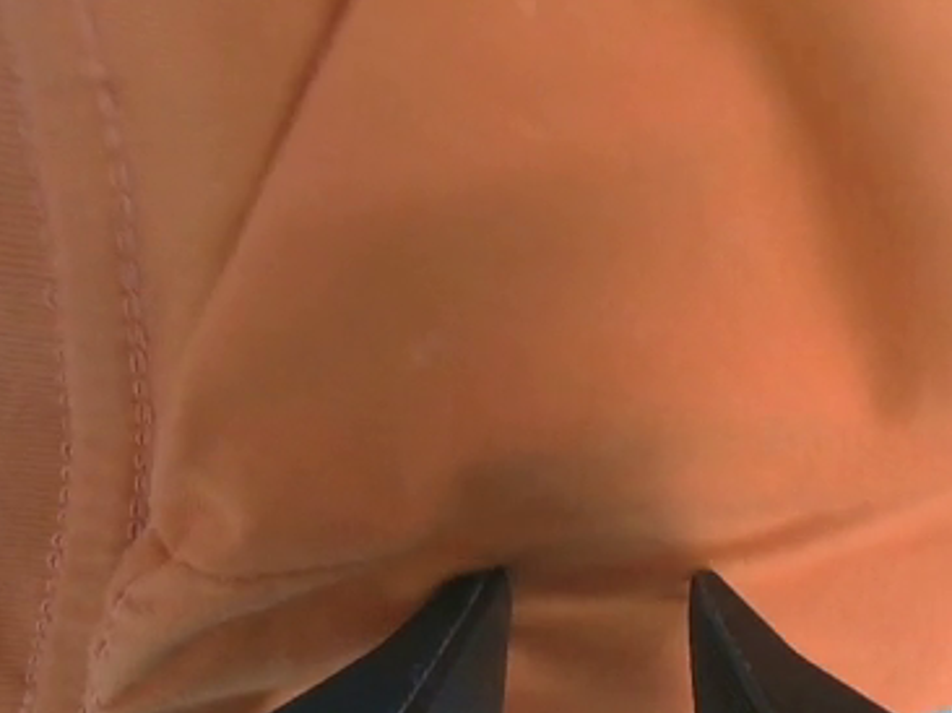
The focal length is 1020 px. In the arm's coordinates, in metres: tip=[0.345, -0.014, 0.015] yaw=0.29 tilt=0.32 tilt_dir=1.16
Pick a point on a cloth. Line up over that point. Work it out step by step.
Cloth: at (911, 232)
Going straight down, the gripper lands at: (586, 577)
Offset right in the image ≈ 0.040 m
Offset up in the image ≈ 0.052 m
Image right, in the arm's axes = (cos(yaw), sin(yaw)) = (cos(0.29), sin(0.29)) = (0.958, 0.286)
Image up, in the arm's axes = (-sin(yaw), cos(yaw)) = (-0.286, 0.958)
Move = offset right × image right + offset up × image up = 0.040 × (0.958, 0.286) + 0.052 × (-0.286, 0.958) = (0.023, 0.061) m
New position = tip + move = (0.345, -0.014) + (0.023, 0.061) = (0.368, 0.047) m
Distance to move = √(0.023² + 0.061²) = 0.065 m
Lined up already (within 0.02 m)? 0.065 ≥ 0.02, so no
